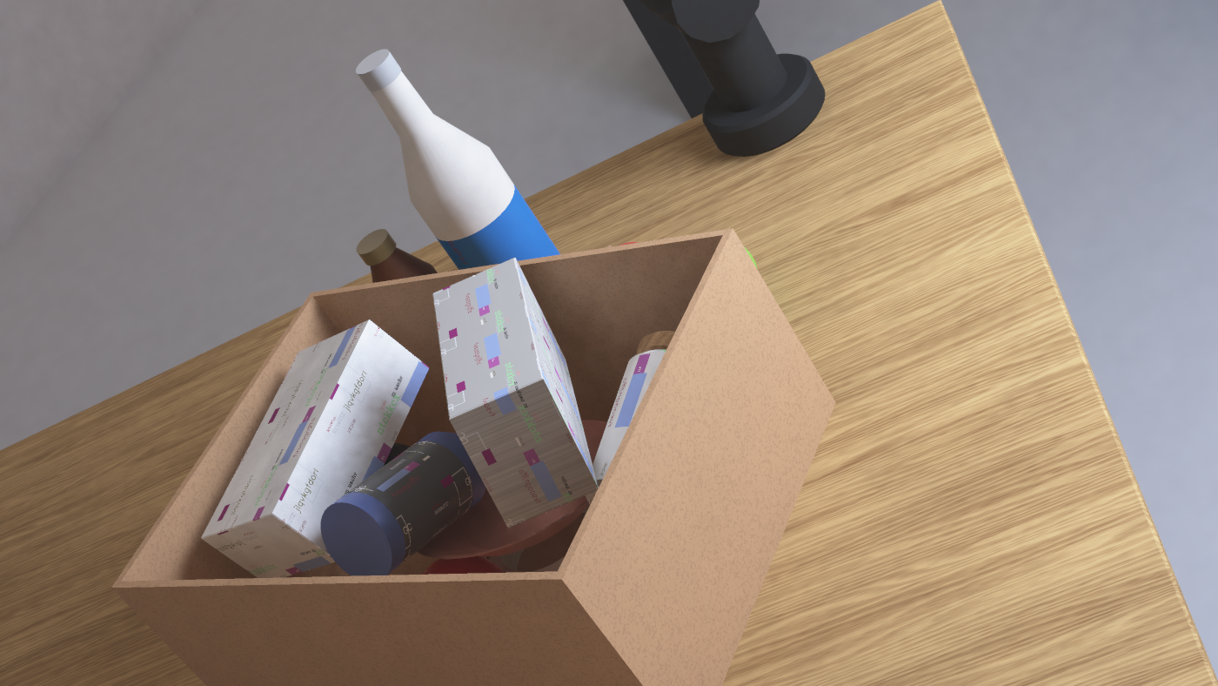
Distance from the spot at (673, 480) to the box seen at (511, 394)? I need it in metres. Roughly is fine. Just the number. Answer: 0.1
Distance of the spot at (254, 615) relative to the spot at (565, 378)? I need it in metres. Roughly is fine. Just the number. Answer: 0.3
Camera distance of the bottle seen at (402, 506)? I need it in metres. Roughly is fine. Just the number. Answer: 1.2
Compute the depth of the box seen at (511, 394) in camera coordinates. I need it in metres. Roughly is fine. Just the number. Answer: 1.1
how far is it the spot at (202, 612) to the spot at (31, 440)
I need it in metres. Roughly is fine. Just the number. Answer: 0.7
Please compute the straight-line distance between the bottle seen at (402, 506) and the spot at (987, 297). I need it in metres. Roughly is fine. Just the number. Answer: 0.4
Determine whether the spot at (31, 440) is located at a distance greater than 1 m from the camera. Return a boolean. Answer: true
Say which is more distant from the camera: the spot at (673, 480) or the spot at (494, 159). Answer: spot at (494, 159)
